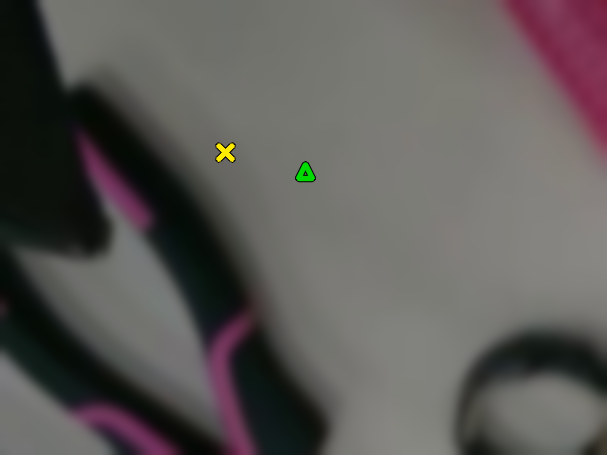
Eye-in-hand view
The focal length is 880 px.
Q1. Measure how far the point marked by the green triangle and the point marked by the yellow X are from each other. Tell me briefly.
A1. Somewhere around 17 millimeters.

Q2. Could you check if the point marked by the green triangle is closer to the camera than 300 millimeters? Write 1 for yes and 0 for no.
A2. 1

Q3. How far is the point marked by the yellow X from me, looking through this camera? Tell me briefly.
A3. Its depth is about 192 millimeters.

